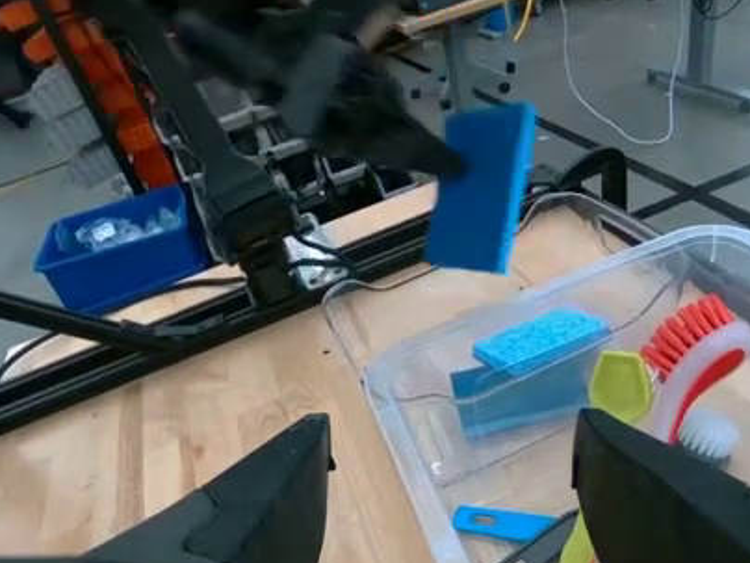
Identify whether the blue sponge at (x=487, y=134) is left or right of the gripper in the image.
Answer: right
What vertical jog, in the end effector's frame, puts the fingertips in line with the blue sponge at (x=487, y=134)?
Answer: 40 millimetres up.
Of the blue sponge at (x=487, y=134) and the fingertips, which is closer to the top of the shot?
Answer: The blue sponge at (x=487, y=134).
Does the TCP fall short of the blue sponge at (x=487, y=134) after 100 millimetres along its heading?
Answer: Yes.
